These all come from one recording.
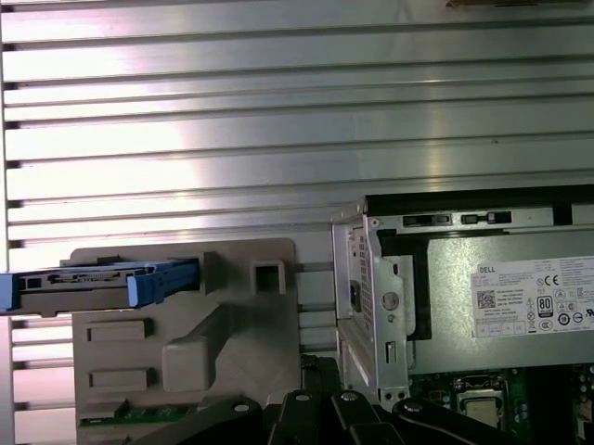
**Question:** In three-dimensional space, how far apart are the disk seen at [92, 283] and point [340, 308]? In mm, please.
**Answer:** 220 mm

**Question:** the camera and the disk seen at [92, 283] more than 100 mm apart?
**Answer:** yes

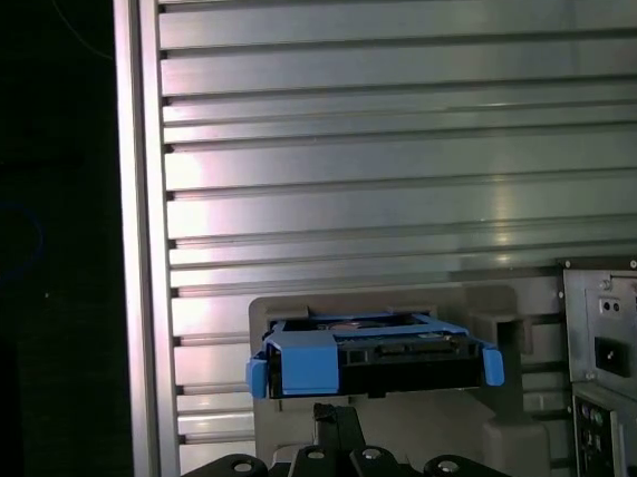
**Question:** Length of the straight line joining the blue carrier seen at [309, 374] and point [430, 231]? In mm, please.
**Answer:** 206 mm

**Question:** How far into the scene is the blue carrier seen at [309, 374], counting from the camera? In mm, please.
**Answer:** 200 mm

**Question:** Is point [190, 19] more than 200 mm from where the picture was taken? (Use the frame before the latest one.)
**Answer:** yes

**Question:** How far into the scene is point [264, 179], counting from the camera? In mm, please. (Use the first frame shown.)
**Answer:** 367 mm

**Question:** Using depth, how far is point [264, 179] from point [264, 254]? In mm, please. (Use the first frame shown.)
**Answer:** 75 mm

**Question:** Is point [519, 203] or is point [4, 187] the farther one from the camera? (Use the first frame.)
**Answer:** point [4, 187]

